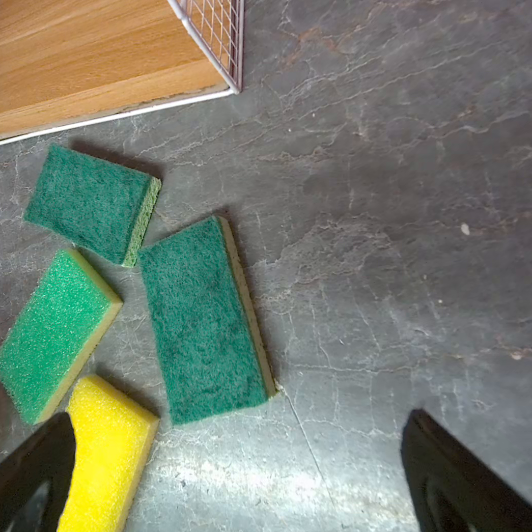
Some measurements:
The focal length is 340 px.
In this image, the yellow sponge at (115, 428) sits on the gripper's left.
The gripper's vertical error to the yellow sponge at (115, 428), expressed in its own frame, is 130mm down.
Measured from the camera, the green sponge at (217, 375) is 214mm away.
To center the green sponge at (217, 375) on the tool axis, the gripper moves 8mm left and 80mm down.
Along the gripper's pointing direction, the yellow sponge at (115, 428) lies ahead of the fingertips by 97mm.
